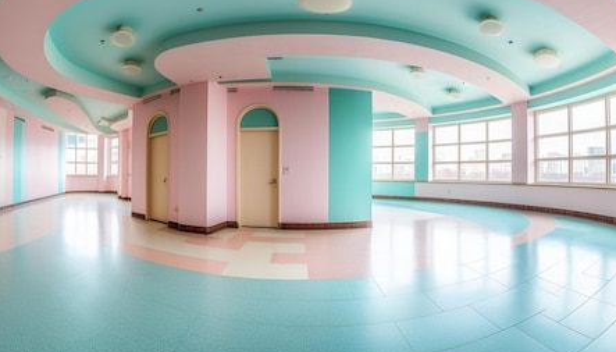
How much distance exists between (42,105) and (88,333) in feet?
30.7

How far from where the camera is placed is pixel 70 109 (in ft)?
30.2

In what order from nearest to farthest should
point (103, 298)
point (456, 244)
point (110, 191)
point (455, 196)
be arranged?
1. point (103, 298)
2. point (456, 244)
3. point (455, 196)
4. point (110, 191)

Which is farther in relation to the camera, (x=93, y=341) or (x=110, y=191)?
(x=110, y=191)

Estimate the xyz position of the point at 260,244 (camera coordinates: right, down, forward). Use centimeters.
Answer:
(-69, 100, 496)

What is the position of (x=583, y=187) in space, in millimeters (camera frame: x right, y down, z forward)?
(5906, 220, 6636)

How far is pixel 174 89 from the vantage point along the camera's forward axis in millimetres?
6505

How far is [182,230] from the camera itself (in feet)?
20.2

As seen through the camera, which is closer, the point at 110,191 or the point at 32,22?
the point at 32,22

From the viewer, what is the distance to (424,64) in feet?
15.9

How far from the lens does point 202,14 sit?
12.4 ft

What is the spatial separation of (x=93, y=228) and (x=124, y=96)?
109 inches

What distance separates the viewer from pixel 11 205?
9285 mm

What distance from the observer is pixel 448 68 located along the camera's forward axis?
5033 millimetres

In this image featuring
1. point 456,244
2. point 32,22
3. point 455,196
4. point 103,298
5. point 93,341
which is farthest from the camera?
point 455,196

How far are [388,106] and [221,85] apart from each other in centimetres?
445

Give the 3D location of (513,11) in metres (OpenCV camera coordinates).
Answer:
(2.52, -2.00, 3.66)

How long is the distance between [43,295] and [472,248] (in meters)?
4.72

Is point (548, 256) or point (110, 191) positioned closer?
point (548, 256)

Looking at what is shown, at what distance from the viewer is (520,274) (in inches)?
129

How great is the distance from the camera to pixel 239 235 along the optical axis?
5.62 meters

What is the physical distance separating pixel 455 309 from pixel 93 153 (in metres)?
16.2

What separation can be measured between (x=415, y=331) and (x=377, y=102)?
20.7 ft
